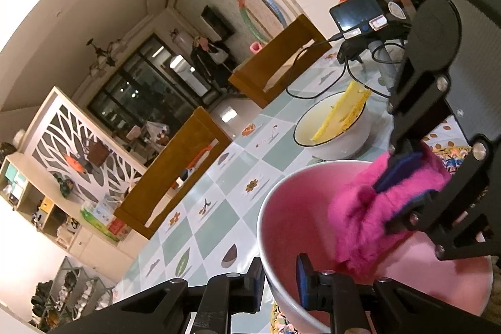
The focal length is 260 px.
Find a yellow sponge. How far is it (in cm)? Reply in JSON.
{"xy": [344, 112], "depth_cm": 28.6}
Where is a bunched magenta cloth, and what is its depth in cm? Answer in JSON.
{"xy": [372, 215], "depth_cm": 17.0}
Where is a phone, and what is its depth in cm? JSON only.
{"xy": [358, 15], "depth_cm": 34.0}
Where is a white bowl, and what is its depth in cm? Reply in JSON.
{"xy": [344, 143], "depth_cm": 31.2}
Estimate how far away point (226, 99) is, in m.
4.44
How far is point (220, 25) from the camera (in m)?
3.23
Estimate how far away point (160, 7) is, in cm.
342.0
